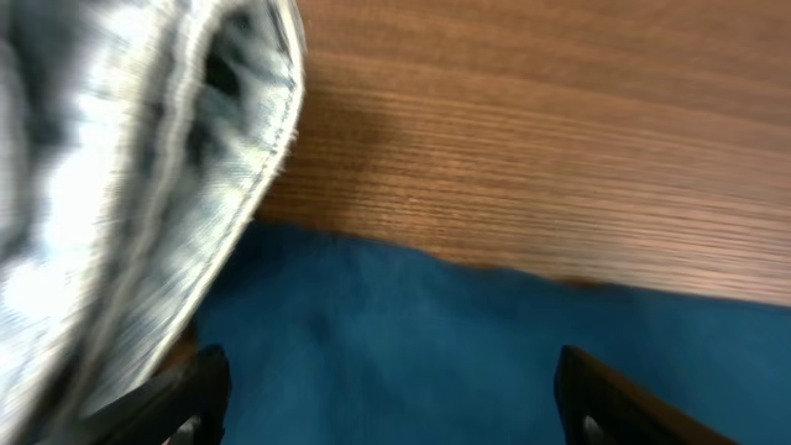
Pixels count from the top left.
Query: From the fingertips, how far forward (along the gripper axis) is the blue fabric seen at (391, 345) in inches?
Result: 1.9 in
Query: Can you confirm the jaws are lined up with the blue fabric seen at (391, 345) to within 0.9 in?
Result: no
